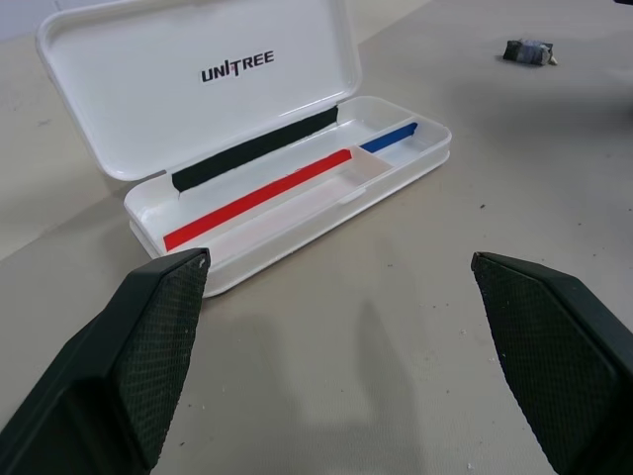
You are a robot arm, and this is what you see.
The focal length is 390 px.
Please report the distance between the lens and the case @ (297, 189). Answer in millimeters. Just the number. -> 247
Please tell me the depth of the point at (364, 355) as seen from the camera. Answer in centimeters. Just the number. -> 17
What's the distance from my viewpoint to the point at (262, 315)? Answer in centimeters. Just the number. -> 19
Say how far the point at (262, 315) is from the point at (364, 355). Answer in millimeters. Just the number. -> 53
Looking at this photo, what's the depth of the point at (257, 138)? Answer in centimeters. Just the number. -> 27
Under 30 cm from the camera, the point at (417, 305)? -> yep
